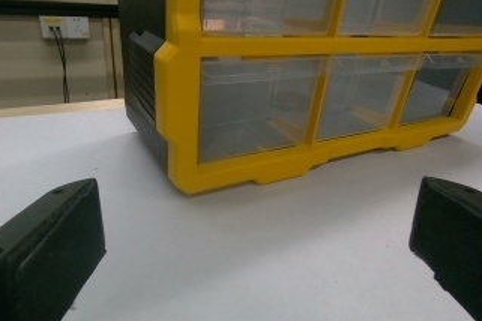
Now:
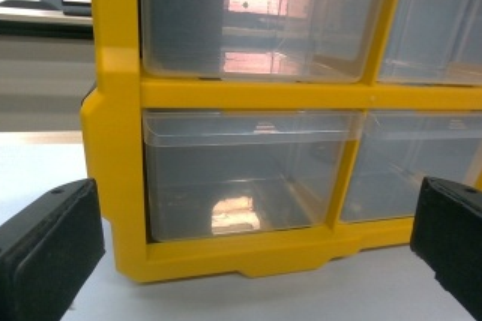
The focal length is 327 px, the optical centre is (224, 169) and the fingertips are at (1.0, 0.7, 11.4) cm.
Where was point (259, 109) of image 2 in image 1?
[268, 56]
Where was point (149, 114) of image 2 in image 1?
[202, 62]
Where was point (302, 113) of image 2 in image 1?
[292, 58]
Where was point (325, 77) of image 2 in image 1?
[304, 32]
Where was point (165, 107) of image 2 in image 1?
[213, 56]
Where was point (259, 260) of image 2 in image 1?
[266, 170]
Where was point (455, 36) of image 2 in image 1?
[378, 2]
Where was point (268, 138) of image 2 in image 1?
[273, 76]
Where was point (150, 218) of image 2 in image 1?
[200, 142]
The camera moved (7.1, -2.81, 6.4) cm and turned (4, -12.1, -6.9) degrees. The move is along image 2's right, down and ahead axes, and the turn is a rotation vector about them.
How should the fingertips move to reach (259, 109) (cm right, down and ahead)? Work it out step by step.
In image 1: (268, 56)
Lens distortion: small
Corrected for the turn = (268, 56) rotated by (-4, 12.1, 6.9) degrees = (352, 86)
Disparity in x = 352 - 259 = 93 px
Pixels from centre = 352 - 224 = 128 px
Depth = (focal length * move right - pixels from centre * move ahead) / disparity = (327 * 7.1 - 128 * 6.4) / 93 = (2321.7 - 819.2) / 93 = 1502.5 / 93 = 16.2 cm
Right of the camera = (x - centre x) * depth / focal length = (259 - 224) * 16.2 / 327 = 1.7 cm
Down from the camera = (y - centre y) * depth / focal length = (109 - 169) * 16.2 / 327 = -3.0 cm
From the fingertips = (right, down, depth) - fingertips = (1.7, -3.0, 16.2) - (1.0, 0.7, 11.4) = (0.7, -3.7, 4.8) cm
If I closed now, would that point be between the fingertips? no
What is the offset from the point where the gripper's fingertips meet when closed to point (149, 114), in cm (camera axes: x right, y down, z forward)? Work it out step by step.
In image 1: (202, 62)
Lens distortion: small
Corrected for the turn = (202, 62) rotated by (-4, 12.1, 6.9) degrees = (283, 88)
Disparity in x = 283 - 149 = 134 px
Pixels from centre = 283 - 224 = 59 px
Depth = (focal length * move right - pixels from centre * move ahead) / disparity = (327 * 7.1 - 59 * 6.4) / 134 = (2321.7 - 377.6) / 134 = 1944.1 / 134 = 14.5 cm
Right of the camera = (x - centre x) * depth / focal length = (149 - 224) * 14.5 / 327 = -3.3 cm
Down from the camera = (y - centre y) * depth / focal length = (114 - 169) * 14.5 / 327 = -2.4 cm
From the fingertips = (right, down, depth) - fingertips = (-3.3, -2.4, 14.5) - (1.0, 0.7, 11.4) = (-4.3, -3.1, 3.1) cm
If I closed now, would that point be between the fingertips? no
